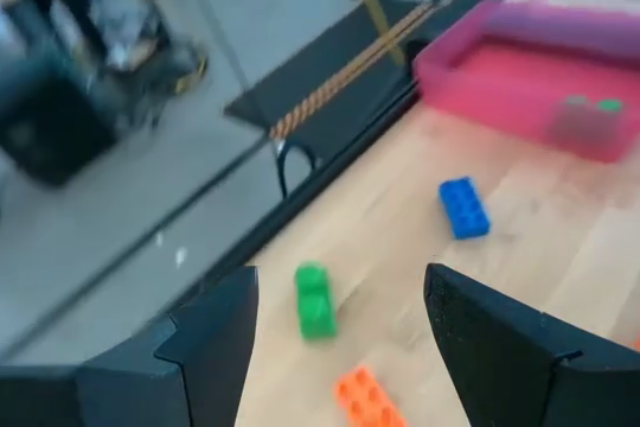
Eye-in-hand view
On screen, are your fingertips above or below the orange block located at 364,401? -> Above.
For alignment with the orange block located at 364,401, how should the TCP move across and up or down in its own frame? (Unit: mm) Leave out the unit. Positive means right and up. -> [+34, -171]
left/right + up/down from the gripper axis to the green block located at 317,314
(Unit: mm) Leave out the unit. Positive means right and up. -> [-1, -135]
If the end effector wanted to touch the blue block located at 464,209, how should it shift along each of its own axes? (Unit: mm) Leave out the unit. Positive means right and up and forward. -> [+146, -67, +263]
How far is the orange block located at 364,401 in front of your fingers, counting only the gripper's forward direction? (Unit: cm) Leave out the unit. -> 12
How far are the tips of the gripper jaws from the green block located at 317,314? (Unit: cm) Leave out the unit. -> 23
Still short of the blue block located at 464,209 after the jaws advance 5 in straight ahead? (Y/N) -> Y.
